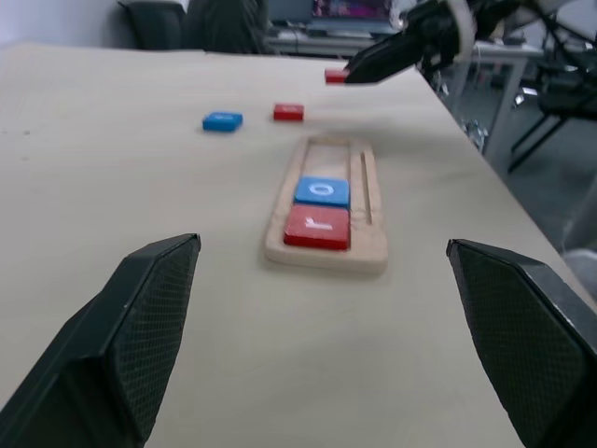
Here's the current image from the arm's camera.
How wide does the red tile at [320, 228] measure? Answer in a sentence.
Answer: It's about 30 millimetres across.
